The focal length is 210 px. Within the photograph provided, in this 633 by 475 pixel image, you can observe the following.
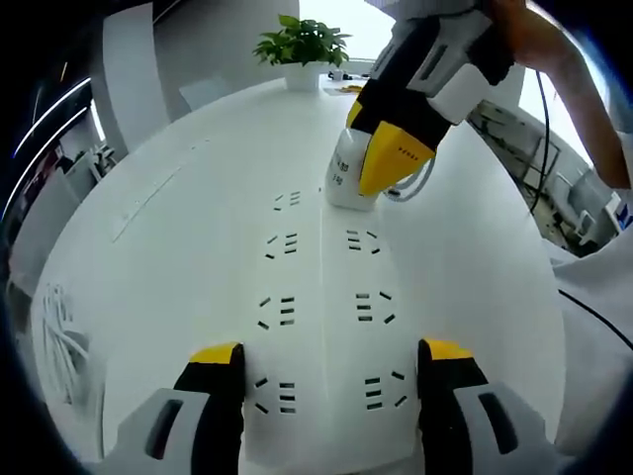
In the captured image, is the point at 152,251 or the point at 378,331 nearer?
the point at 378,331

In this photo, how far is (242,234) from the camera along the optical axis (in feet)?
0.57

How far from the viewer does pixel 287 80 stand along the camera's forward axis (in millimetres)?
617

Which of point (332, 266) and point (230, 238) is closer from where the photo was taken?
point (332, 266)

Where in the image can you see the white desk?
(198, 148)

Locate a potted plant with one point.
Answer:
(302, 45)

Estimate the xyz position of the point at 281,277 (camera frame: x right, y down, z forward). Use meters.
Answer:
(-0.025, 0.017, 0.116)

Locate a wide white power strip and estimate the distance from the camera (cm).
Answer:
(321, 298), 10.5 cm

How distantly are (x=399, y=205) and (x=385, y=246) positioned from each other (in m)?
0.08

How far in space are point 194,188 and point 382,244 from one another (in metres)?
0.24

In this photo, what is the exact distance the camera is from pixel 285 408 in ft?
0.24

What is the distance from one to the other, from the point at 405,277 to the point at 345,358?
0.08m

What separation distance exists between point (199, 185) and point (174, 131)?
544 mm

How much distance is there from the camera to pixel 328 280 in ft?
0.37

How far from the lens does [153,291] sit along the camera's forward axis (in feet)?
0.45

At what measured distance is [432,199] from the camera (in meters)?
0.20

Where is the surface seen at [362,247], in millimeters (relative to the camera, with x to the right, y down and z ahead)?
(23, 1, 127)

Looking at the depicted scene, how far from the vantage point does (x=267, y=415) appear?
70 mm

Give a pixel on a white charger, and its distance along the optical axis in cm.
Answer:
(341, 176), 12.7 cm

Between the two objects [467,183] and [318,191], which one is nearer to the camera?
[318,191]

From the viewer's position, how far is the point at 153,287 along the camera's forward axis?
0.462ft
